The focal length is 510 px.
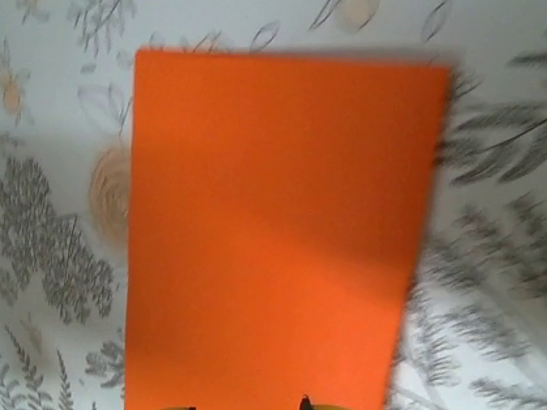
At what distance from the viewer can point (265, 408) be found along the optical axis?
0.148 meters

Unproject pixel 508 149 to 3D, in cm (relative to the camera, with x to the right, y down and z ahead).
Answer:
(4.7, -1.1, 10.6)

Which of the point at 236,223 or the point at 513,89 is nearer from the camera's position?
the point at 513,89

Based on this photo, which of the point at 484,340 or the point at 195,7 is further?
the point at 195,7

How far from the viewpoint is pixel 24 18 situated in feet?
0.631

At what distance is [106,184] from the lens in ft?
0.582

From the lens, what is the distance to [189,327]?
0.162 m

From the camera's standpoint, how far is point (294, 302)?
0.454ft

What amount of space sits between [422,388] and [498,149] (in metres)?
0.058

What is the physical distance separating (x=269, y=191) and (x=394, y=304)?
4.4 cm

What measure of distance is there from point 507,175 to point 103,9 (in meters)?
0.133

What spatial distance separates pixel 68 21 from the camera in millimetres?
178

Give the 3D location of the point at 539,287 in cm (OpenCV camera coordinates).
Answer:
(5.4, 1.7, 10.5)

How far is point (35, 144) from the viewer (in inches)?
7.83

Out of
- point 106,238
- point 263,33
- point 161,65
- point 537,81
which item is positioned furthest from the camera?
point 106,238

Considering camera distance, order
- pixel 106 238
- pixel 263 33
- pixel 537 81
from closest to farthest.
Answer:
pixel 537 81 < pixel 263 33 < pixel 106 238

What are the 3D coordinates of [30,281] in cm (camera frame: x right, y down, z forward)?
(-10.6, 3.3, 21.4)

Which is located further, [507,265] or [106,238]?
[106,238]

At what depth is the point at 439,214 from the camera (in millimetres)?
114

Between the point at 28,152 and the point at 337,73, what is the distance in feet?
0.458

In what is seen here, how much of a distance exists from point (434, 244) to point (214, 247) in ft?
0.213

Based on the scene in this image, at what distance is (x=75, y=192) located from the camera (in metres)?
0.188

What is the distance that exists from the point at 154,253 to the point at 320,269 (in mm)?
62
